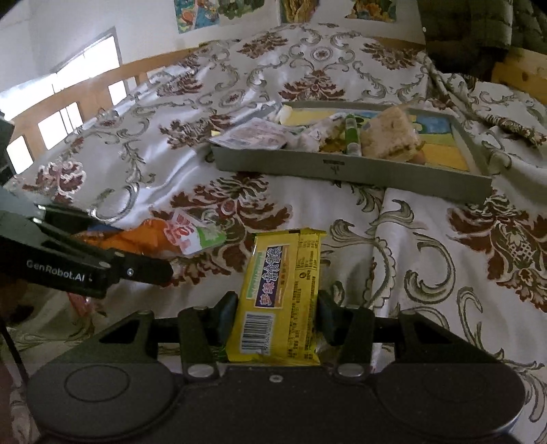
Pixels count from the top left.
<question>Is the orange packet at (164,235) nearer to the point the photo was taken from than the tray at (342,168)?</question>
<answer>yes</answer>
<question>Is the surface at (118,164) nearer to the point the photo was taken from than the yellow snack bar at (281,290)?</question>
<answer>no</answer>
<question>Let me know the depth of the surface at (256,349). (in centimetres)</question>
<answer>around 11.7 centimetres</answer>
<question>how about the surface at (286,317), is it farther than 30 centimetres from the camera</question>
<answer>no</answer>
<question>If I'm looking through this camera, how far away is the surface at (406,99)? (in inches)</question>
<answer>around 19.4 inches</answer>
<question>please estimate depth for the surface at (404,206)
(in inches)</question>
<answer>around 9.0 inches</answer>
